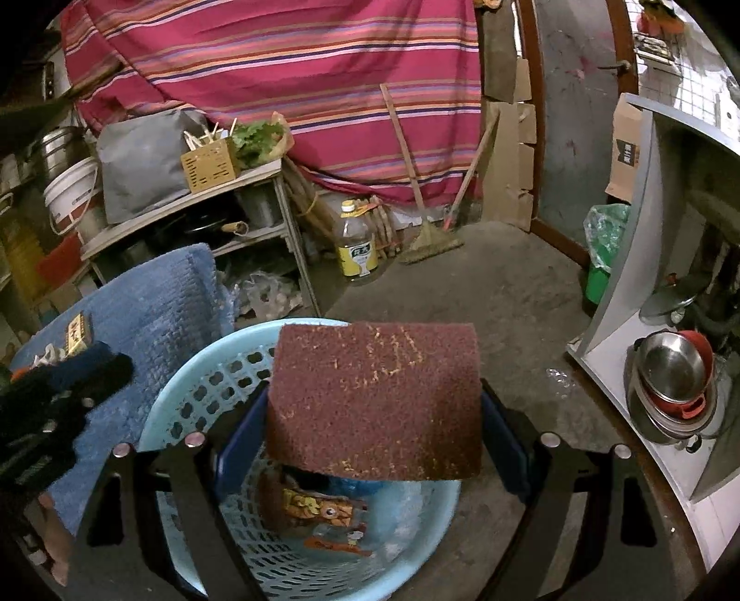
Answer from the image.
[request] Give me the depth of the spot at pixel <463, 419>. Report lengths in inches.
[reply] Roughly 3.7in from the viewpoint.
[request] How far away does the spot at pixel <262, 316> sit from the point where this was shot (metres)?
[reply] 1.010m from the camera.
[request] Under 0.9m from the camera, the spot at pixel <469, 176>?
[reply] Nope
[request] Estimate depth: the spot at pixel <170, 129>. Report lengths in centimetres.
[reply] Approximately 56.8cm.
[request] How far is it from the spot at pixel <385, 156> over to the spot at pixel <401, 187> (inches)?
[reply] approx 6.5in
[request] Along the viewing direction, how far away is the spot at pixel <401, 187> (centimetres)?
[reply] Somewhere near 123.6cm.
